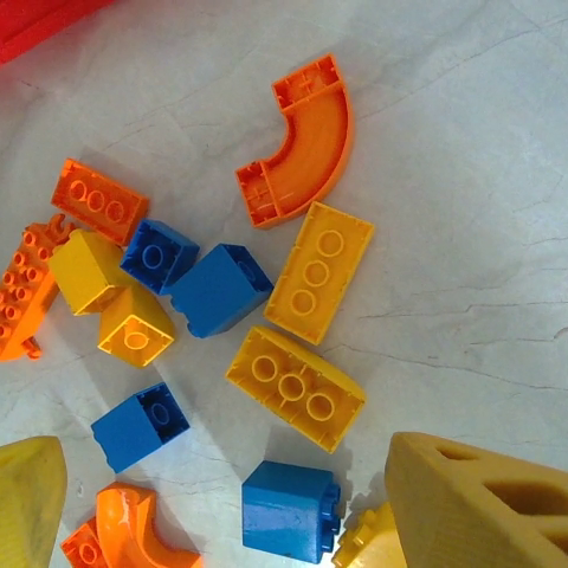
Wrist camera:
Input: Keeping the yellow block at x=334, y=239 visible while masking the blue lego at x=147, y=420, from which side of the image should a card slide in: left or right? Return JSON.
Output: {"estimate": "left"}
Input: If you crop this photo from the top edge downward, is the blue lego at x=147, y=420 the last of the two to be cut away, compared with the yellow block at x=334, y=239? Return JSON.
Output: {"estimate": "yes"}
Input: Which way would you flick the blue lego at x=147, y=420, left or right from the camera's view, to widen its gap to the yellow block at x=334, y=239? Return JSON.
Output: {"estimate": "left"}
